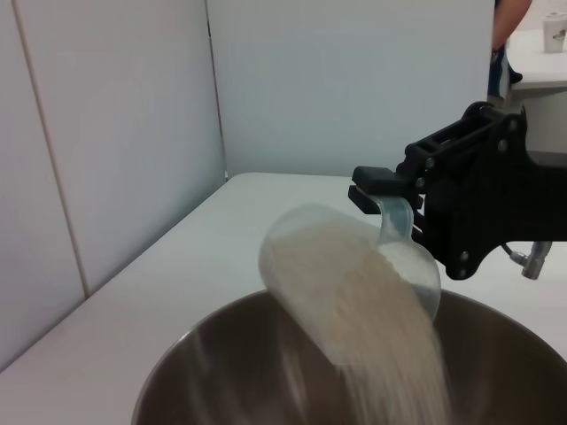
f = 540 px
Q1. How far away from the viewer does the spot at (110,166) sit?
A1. ~57.3 cm

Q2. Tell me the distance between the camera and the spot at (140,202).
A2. ~63.5 cm

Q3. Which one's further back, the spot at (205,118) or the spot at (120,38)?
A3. the spot at (205,118)

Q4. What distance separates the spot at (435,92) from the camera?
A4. ~72.4 cm

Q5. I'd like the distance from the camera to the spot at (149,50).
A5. ~63.5 cm

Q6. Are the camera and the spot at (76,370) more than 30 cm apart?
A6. yes

